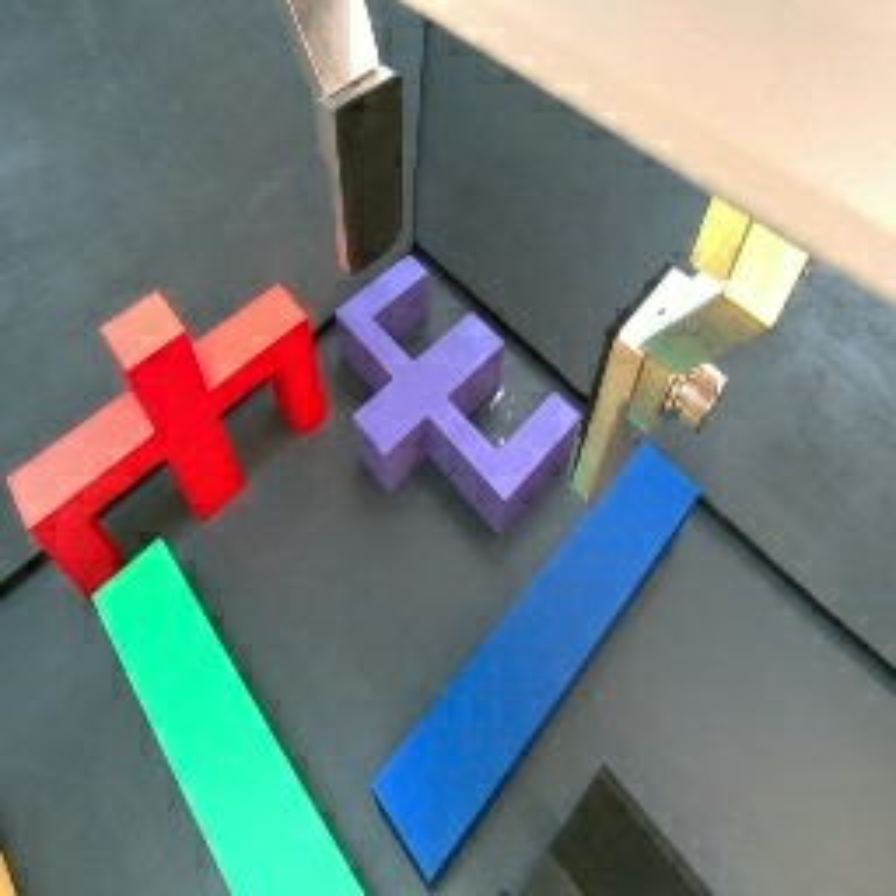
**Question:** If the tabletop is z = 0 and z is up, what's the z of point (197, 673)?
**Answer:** 0.036 m.

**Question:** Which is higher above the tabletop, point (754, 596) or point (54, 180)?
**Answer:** Point (54, 180).

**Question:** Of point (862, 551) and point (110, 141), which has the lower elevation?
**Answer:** Point (862, 551).

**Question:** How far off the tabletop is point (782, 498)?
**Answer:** 0.026 m.

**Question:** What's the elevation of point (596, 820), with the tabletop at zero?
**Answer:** 0.026 m.

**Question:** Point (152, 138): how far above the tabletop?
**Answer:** 0.102 m.

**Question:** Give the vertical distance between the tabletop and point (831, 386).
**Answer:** 0.063 m.

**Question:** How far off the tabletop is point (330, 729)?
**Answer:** 0.000 m.

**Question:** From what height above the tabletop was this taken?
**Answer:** 0.279 m.

